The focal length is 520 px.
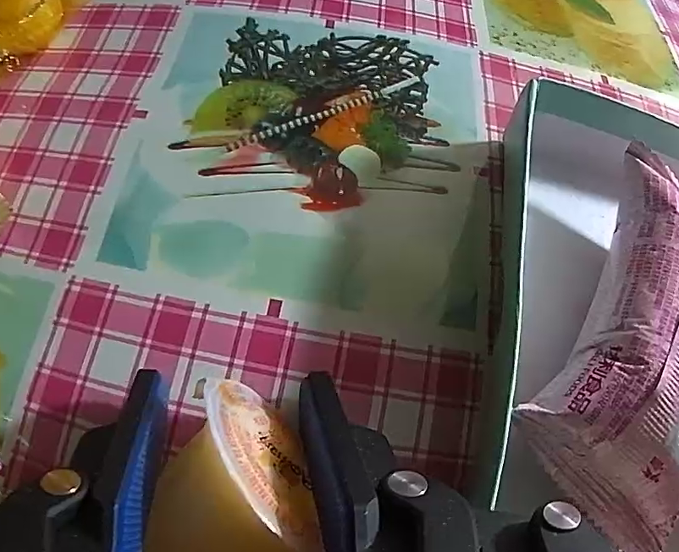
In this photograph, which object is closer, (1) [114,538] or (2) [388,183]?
(1) [114,538]

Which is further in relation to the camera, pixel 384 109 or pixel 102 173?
pixel 384 109

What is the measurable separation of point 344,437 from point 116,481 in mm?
42

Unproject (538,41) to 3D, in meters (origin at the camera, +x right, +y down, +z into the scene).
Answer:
(0.094, -0.101, 0.205)

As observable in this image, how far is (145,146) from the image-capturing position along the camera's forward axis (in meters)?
0.160

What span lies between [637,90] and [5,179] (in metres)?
0.265

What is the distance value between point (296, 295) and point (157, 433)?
5.8 centimetres

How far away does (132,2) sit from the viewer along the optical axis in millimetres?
190

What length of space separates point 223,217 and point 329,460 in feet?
0.290

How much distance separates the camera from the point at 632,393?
0.104m

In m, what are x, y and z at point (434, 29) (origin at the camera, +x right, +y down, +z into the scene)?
(0.044, -0.101, 0.198)

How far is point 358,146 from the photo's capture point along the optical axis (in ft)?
0.555

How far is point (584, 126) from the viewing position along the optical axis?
0.158 meters

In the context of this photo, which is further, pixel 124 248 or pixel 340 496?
pixel 124 248

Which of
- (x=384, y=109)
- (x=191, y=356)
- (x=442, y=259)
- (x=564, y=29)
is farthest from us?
(x=564, y=29)

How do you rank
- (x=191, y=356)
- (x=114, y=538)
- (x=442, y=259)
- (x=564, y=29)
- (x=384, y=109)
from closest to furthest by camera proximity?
(x=114, y=538), (x=191, y=356), (x=442, y=259), (x=384, y=109), (x=564, y=29)

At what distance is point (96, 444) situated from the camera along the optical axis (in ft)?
0.288

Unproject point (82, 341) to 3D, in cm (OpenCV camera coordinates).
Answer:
(-7.1, 1.9, 13.2)

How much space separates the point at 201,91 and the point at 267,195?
0.051 metres

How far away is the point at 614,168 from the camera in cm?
16.6

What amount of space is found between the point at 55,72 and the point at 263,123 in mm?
90

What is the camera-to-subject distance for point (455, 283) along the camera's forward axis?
153 millimetres

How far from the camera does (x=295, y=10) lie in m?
0.194
